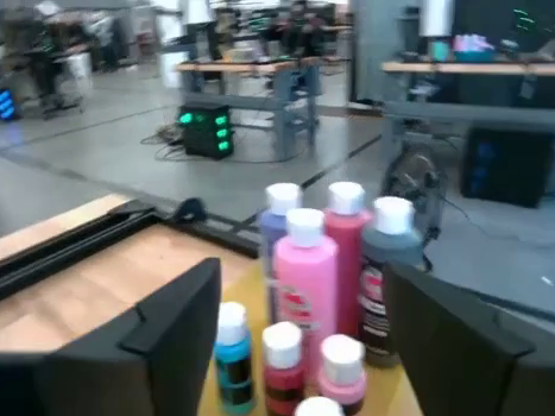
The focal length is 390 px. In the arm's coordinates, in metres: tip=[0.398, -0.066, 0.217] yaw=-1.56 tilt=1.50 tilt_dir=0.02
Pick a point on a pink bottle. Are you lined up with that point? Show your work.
Pink bottle: at (306, 278)
Spot straight below the gripper: below the image
Offset right in the image ≈ 0.006 m
Offset up in the image ≈ 0.161 m
Image right, in the arm's axes = (cos(yaw), sin(yaw)) = (cos(-1.56), sin(-1.56)) = (0.011, -1.000)
Image up, in the arm's axes = (-sin(yaw), cos(yaw)) = (1.000, 0.011)
Move = offset right × image right + offset up × image up = 0.006 × (0.011, -1.000) + 0.161 × (1.000, 0.011) = (0.161, -0.004) m
Target = tip + move = (0.398, -0.066) + (0.161, -0.004) = (0.559, -0.070) m
Distance to move = √(0.161² + (-0.004)²) = 0.161 m
Lined up (within 0.02 m)? 0.161 ≥ 0.02, so no
